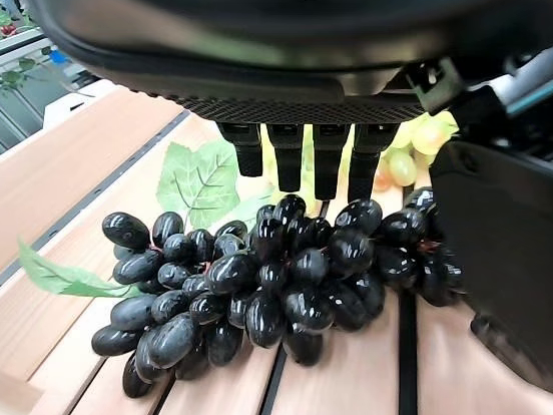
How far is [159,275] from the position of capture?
0.17 meters

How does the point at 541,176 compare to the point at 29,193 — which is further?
the point at 29,193

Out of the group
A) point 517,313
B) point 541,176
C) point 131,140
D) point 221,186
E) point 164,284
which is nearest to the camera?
point 541,176

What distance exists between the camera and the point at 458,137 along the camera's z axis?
6.0 centimetres

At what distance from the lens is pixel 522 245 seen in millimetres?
57

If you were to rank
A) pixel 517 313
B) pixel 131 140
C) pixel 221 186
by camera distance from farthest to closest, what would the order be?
pixel 131 140
pixel 221 186
pixel 517 313

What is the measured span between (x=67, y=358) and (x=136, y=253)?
0.07 meters

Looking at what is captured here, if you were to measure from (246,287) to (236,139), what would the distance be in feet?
0.22

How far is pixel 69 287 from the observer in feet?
0.64

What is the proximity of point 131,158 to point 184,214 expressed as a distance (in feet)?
0.48

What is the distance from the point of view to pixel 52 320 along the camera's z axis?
0.21 m

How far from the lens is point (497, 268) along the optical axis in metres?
0.07

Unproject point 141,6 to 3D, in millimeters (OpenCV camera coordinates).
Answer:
(-22, -33, 53)

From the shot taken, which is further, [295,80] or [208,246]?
[208,246]

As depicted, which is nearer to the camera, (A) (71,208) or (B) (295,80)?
(B) (295,80)

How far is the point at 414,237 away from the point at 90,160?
0.31m

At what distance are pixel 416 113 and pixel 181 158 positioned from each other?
0.22 meters

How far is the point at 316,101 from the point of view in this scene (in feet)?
0.22

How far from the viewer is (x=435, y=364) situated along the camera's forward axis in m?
0.12

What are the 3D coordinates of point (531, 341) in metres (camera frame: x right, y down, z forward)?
(0.068, 0.036, 0.075)

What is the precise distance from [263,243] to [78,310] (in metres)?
0.15

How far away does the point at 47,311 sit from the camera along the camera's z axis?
0.700 ft

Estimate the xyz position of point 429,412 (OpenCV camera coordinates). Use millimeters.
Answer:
(60, 81, 114)
